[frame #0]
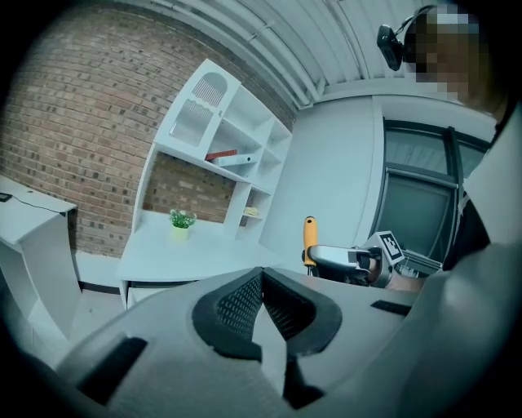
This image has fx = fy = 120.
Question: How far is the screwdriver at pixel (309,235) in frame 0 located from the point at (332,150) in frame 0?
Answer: About 1314 millimeters

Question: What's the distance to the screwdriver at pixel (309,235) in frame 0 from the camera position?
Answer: About 210 millimeters

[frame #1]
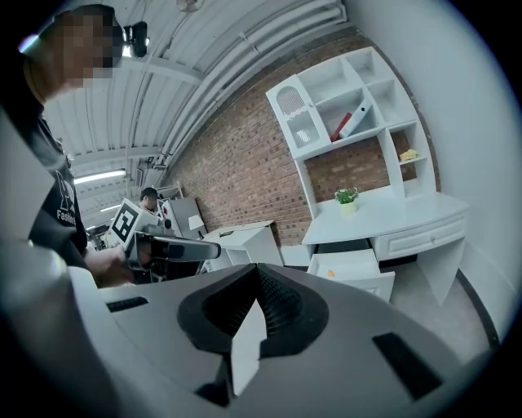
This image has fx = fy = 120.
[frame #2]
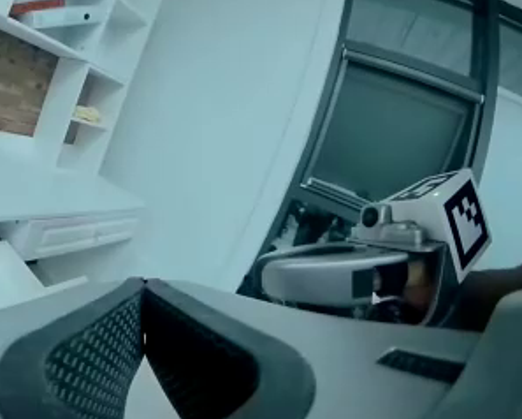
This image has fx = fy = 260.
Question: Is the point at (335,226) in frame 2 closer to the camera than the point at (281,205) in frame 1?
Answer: No

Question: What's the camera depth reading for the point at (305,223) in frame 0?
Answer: About 229 millimeters

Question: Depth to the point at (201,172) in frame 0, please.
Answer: About 966 millimeters

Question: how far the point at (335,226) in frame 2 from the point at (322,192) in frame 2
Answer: About 222 millimeters

